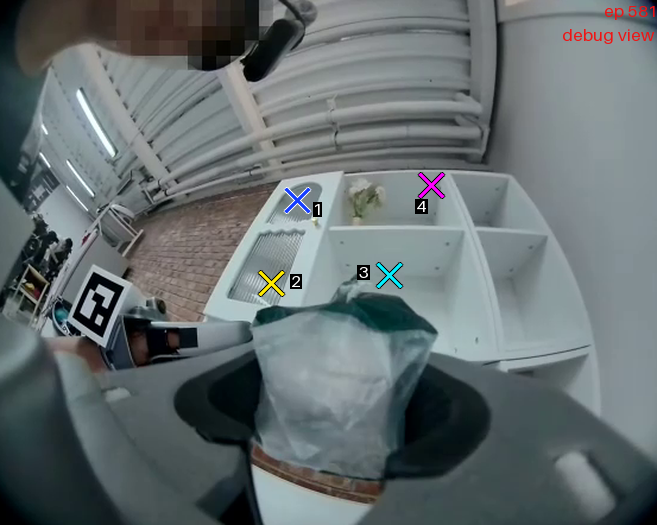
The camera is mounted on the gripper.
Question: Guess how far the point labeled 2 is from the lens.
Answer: 19.5 in.

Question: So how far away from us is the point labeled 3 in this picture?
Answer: 27.2 in.

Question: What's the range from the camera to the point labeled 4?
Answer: 26.7 in.

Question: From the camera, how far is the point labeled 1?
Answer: 28.3 in.

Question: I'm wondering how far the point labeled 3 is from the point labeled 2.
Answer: 17.6 in.

